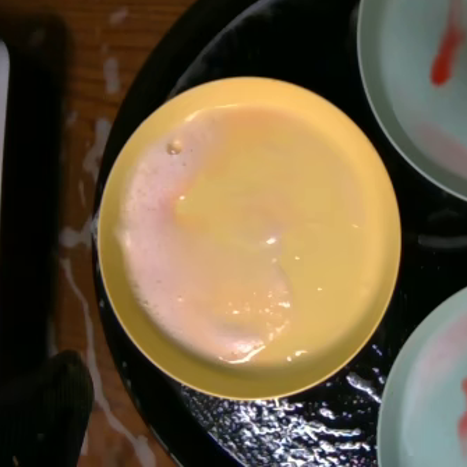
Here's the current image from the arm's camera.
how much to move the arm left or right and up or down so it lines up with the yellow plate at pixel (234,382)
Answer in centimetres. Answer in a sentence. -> Depth aside, aligning with the yellow plate needs a move of 4 cm left and 13 cm down.
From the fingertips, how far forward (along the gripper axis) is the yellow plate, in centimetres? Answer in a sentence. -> The approach depth from the fingertips to the yellow plate is about 13 cm.
